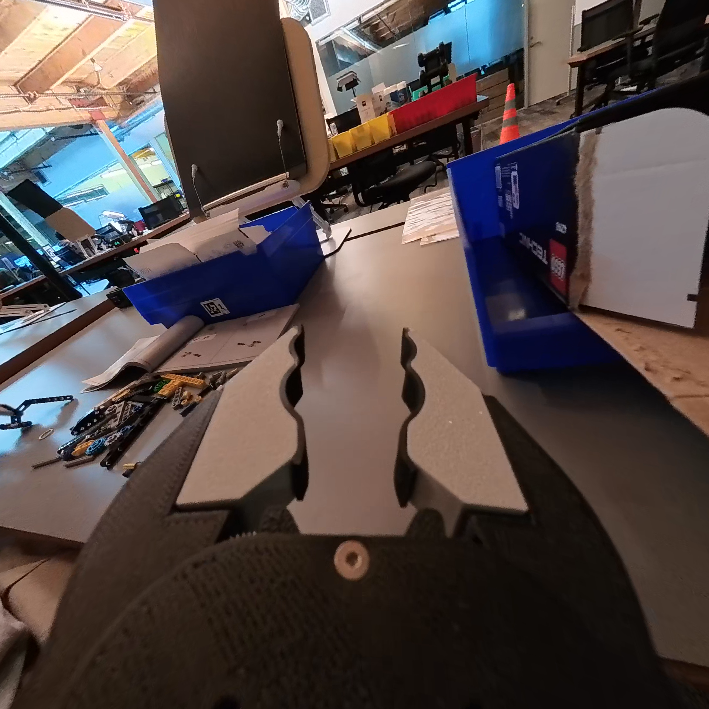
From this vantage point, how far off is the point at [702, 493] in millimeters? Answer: 133
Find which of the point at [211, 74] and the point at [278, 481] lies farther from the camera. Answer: point at [211, 74]
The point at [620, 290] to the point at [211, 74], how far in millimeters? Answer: 698
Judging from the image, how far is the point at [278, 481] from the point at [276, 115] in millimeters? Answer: 596
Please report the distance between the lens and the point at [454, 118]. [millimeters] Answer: 1409
